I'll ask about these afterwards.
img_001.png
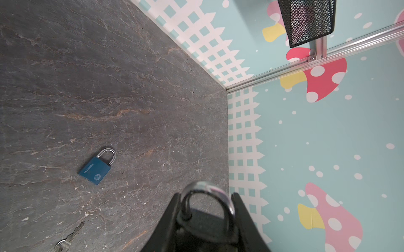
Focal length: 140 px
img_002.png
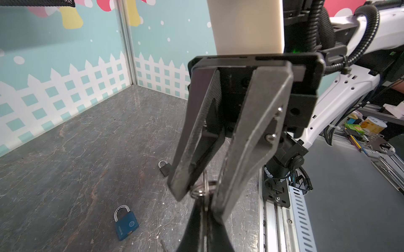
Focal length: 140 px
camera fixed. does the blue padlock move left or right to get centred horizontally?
Right.
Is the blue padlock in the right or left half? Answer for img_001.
Left.
